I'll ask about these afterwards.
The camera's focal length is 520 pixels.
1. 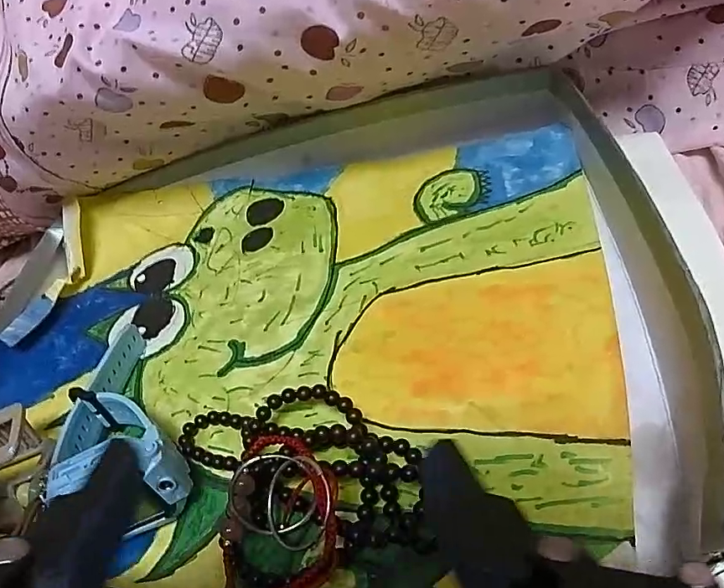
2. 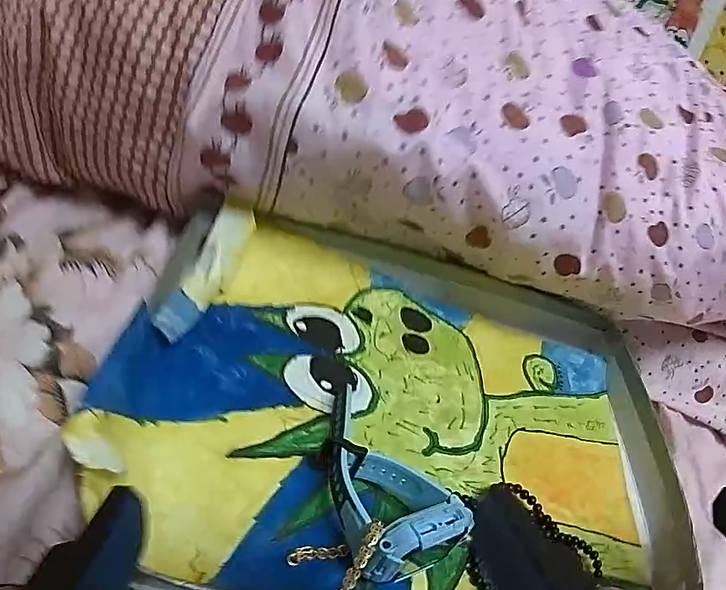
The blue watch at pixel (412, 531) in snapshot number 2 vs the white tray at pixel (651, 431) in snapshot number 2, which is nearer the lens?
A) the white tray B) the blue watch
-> B
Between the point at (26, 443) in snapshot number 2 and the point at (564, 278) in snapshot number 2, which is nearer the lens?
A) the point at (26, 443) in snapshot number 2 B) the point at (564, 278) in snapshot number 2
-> A
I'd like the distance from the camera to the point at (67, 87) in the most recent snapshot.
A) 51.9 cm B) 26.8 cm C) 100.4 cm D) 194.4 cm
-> B
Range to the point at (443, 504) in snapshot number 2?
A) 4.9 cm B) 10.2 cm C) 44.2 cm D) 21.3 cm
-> D
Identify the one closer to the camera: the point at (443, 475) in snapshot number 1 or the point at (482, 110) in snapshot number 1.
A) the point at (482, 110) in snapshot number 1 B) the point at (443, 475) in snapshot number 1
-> B
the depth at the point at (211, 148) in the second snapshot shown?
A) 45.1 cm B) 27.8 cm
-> B
